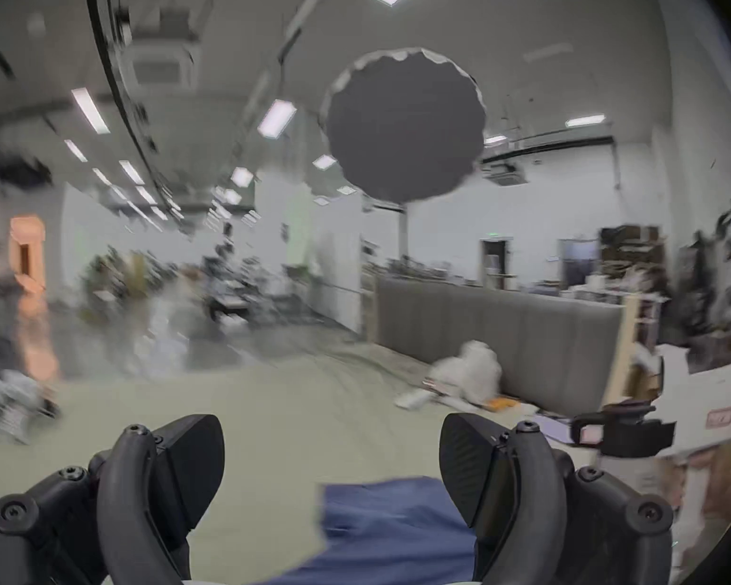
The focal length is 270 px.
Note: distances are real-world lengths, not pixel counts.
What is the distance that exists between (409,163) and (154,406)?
5.006ft

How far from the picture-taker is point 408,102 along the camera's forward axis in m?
1.046

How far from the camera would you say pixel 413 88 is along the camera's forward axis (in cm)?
99.3

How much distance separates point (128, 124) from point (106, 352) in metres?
4.257

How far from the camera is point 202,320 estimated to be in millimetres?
3822

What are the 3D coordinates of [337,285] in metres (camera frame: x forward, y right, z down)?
(3.694, -0.384, -0.102)

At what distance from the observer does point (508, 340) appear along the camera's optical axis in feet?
2.701

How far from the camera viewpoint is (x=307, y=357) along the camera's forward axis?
4.031ft

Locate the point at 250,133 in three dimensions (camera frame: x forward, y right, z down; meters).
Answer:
(5.729, -2.880, -4.169)

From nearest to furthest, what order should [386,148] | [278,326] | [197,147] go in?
[386,148], [278,326], [197,147]

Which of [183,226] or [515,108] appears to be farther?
[183,226]

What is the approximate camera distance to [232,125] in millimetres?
5467

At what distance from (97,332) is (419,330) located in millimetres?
4435

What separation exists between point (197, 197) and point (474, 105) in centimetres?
747.9

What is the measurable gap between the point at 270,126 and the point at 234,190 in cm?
310.9

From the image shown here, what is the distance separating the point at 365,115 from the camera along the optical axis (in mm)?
1100

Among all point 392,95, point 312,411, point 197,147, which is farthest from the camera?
point 197,147

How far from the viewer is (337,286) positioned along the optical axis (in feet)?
12.122

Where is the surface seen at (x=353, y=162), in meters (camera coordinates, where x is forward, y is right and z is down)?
(1.279, -0.050, -0.672)

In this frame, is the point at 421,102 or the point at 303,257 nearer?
the point at 421,102

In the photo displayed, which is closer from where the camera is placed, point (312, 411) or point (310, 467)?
point (310, 467)

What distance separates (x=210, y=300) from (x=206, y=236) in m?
3.627

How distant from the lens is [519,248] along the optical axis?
653.3 centimetres
